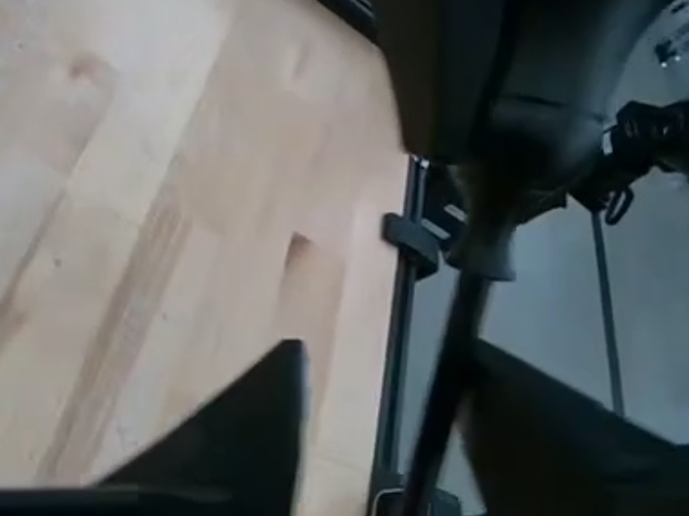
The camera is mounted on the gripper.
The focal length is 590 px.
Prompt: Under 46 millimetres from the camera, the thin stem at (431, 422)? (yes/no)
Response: No.

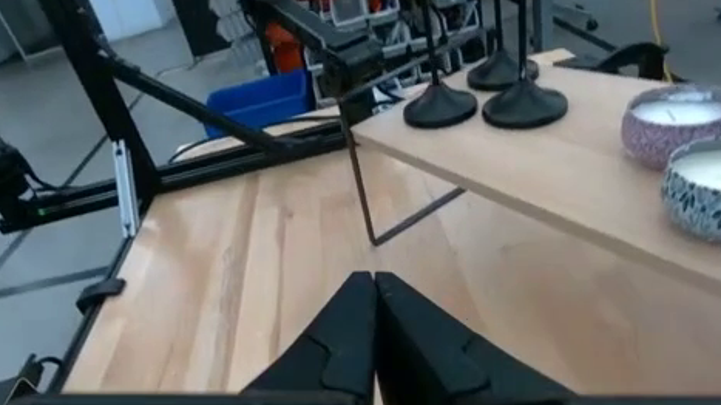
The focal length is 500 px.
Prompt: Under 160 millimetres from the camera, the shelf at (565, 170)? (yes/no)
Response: No.

